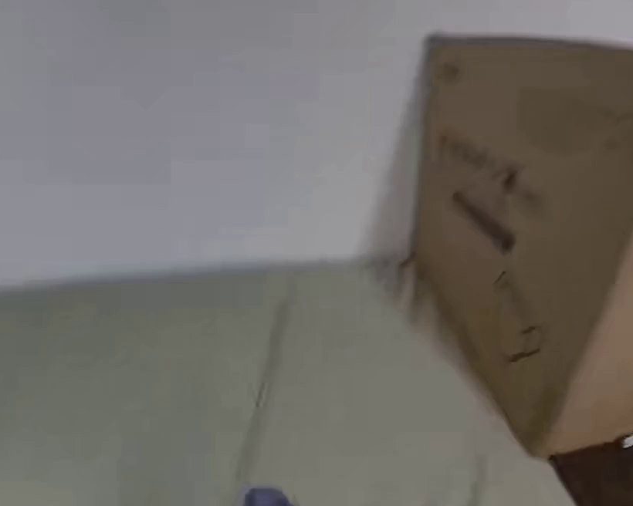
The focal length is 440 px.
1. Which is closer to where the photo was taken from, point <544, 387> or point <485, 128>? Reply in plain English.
In the comparison between point <544, 387> and point <485, 128>, the closer to the camera is point <544, 387>.
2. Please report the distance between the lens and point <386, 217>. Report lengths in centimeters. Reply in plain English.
In this image, the depth of point <386, 217> is roughly 99.6 cm.
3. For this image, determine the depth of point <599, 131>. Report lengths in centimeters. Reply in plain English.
In camera coordinates, point <599, 131> has a depth of 40.3 cm.
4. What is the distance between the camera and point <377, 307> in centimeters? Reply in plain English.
Looking through the camera, point <377, 307> is about 79.5 cm away.
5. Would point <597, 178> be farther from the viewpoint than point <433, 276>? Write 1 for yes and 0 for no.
0
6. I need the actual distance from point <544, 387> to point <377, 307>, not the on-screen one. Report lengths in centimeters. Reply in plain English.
Between point <544, 387> and point <377, 307>, the distance is 36.2 cm.
